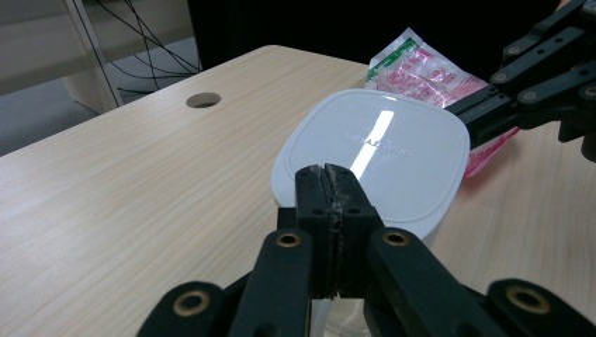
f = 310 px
Question: Estimate the camera's range to point (65,200). Report lengths in meters. Leave out the unit.
Answer: 0.282

Question: Estimate the camera's range to point (21,216). Report lengths in meters. Leave out the unit.
Answer: 0.266

Question: Estimate the camera's range to point (236,72). Report lengths in meters. Leave out the unit.
Answer: 0.509

Question: Estimate the camera's range to point (435,156). Report lengths in meters. Leave out the unit.
Answer: 0.126

Question: Estimate the camera's range to point (420,66). Report lengths in meters. Leave out the unit.
Answer: 0.345

Question: Estimate the camera's range to point (464,152). Report lengths in meters. Leave out the unit.
Answer: 0.125

Question: Next, the distance between point (398,222) and point (420,66). Report lengths in meters. Leave out the unit.
Answer: 0.299

